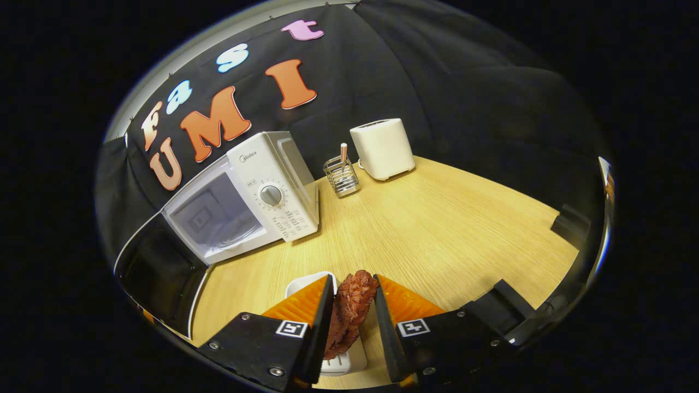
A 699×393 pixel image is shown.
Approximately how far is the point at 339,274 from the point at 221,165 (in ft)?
1.017

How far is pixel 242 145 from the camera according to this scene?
234 mm

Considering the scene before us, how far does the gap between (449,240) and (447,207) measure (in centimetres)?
8.1

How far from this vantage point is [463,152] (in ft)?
1.965

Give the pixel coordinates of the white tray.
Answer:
(344, 363)

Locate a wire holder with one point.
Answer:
(339, 177)

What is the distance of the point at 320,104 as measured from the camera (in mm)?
612

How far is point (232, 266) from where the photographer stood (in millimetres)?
349

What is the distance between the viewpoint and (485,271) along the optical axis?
0.135m

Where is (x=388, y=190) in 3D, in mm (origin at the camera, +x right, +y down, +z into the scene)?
(88, -29, 398)

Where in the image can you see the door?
[158, 273]

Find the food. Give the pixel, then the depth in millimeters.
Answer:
(349, 305), 106 millimeters

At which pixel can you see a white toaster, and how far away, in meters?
[382,148], 0.378 meters

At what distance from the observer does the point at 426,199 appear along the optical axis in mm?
306

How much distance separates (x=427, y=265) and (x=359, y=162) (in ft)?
1.664

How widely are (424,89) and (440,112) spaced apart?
143 millimetres

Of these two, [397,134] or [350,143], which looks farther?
[350,143]

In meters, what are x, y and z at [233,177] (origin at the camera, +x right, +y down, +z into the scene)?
(-0.232, -0.053, 0.286)

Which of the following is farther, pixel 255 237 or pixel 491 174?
pixel 491 174

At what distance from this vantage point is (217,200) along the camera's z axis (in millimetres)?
336

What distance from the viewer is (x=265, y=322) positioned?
60 mm

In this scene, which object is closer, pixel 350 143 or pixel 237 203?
pixel 237 203
